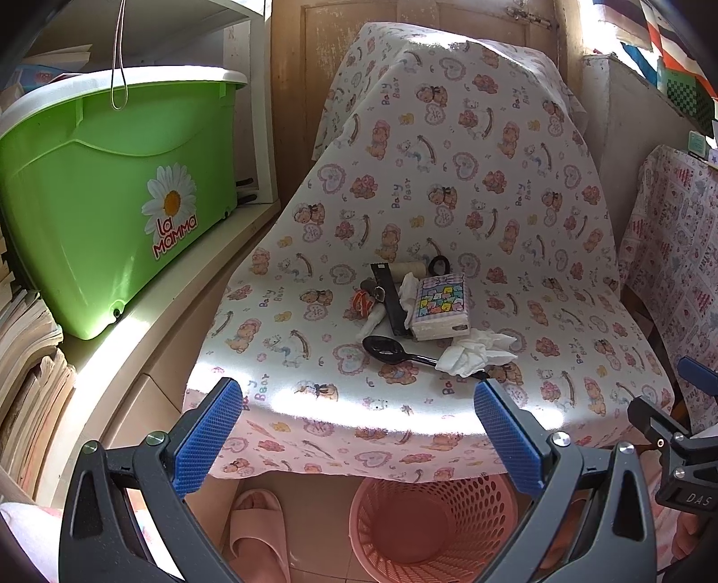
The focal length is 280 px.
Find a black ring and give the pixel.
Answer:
[439,264]

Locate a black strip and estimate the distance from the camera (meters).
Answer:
(390, 296), 0.287 meters

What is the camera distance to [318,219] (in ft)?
1.05

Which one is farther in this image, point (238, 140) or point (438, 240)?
point (238, 140)

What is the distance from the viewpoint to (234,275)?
1.126 feet

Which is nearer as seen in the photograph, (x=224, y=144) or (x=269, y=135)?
(x=224, y=144)

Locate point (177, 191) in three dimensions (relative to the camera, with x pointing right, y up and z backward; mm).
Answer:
(-244, 148, -297)

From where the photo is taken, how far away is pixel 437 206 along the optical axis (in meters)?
0.32

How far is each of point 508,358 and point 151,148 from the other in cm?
43.8

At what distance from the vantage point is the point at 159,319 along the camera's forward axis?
24.9cm

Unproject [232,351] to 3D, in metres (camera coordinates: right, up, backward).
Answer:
(-0.120, -0.050, -0.243)

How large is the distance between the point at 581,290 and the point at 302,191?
432 millimetres

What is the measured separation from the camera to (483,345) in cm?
22.0

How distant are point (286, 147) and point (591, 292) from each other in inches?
28.15

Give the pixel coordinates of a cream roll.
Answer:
(409, 269)

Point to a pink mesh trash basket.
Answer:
(431,524)

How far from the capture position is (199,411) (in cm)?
7.9

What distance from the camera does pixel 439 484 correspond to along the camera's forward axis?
0.42 meters

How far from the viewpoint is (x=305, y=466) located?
0.30 m

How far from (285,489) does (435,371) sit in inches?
18.65

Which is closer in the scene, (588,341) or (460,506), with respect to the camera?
(588,341)

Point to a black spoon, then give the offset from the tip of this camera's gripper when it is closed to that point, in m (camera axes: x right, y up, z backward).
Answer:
[386,349], offset (0.025, -0.009, -0.105)

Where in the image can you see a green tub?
(112, 197)
